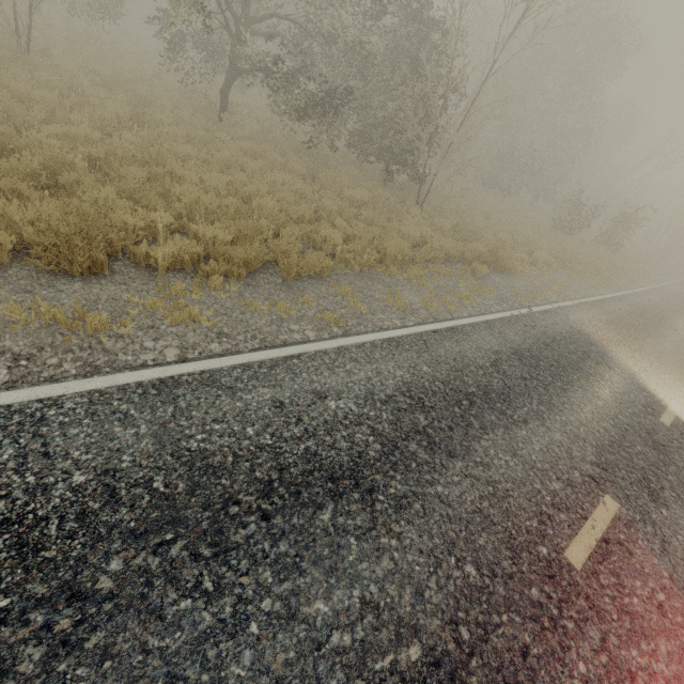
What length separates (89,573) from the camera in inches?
85.7

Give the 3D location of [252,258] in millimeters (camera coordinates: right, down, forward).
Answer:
(-1540, -1448, 5902)

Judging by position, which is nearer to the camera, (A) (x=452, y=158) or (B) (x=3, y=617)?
(B) (x=3, y=617)

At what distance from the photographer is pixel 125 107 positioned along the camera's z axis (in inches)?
403

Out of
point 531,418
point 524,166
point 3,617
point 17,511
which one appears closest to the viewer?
point 3,617

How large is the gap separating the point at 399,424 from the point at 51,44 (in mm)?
20112

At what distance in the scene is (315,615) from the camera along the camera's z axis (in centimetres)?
239

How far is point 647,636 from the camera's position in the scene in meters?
3.10

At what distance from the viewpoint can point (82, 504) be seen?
96.7 inches

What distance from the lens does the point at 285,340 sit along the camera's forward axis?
497cm

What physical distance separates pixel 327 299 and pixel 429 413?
9.55 ft

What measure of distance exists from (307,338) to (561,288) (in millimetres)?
12113

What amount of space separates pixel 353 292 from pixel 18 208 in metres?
5.12

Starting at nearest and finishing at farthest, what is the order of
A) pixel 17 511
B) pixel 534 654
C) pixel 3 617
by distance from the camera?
pixel 3 617 → pixel 17 511 → pixel 534 654

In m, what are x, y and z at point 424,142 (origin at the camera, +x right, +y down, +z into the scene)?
(3.45, -8.31, 14.25)

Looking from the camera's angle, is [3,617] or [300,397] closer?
[3,617]

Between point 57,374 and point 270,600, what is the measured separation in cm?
290

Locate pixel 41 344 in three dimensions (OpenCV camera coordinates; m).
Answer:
(-3.17, 0.03, 3.61)

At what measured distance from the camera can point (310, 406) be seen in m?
3.92

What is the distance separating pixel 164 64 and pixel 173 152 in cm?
974

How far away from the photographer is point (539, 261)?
14.1 meters

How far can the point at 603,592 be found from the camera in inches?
129

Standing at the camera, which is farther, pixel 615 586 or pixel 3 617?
pixel 615 586
